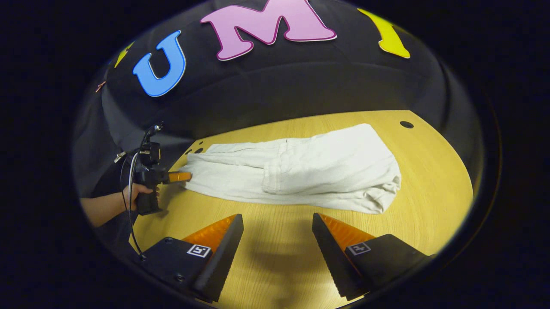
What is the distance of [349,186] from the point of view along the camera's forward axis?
0.211 m

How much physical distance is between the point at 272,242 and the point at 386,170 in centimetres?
25.4

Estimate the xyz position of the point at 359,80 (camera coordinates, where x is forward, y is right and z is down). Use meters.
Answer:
(0.342, 0.296, -0.307)

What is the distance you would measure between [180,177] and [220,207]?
0.653 feet

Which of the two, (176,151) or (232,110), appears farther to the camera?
(176,151)

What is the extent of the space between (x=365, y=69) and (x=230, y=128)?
62.8cm

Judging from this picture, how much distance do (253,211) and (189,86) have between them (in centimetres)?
52.1

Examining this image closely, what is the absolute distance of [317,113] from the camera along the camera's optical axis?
515 millimetres

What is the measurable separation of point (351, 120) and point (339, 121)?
4.8cm

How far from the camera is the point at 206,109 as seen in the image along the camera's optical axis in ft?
1.602

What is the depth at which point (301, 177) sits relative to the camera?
0.864ft

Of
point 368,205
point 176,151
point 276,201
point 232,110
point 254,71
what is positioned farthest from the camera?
point 176,151

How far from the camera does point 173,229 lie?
267 millimetres

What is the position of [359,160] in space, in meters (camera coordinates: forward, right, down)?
(0.232, 0.162, 0.005)

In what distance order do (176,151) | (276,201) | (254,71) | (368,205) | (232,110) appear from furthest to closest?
(176,151)
(232,110)
(254,71)
(276,201)
(368,205)

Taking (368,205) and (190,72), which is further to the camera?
(190,72)

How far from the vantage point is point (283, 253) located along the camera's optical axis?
0.181 meters

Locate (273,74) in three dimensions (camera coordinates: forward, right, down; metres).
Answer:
(0.363, -0.008, -0.305)

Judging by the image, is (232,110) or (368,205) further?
(232,110)

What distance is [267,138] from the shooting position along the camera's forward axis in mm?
503

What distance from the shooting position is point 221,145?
1.853ft

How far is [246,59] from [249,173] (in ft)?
1.290

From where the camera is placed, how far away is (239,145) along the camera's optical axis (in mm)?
496
